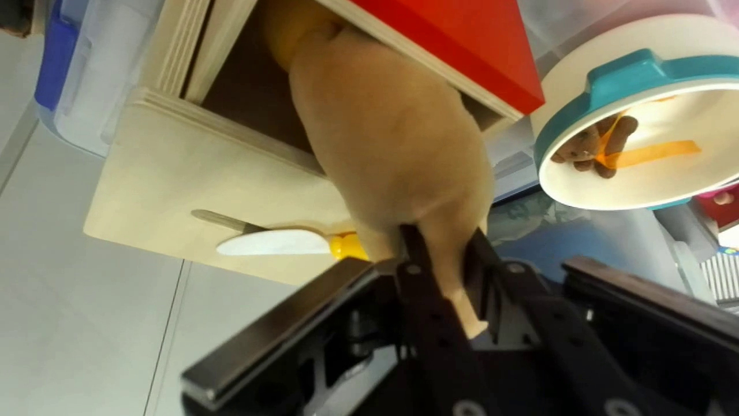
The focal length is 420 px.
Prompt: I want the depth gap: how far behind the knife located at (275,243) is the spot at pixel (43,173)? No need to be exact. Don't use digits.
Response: Seventy-five centimetres

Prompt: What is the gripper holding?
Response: a soft beige object

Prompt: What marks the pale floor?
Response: thin straight dark lines

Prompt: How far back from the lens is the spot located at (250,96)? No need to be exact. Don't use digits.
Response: Twenty-two centimetres

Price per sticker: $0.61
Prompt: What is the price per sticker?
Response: $0.61

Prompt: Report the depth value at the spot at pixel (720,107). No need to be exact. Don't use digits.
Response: Twenty-seven centimetres

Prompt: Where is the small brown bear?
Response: The small brown bear is inside the white container with the teal rim.

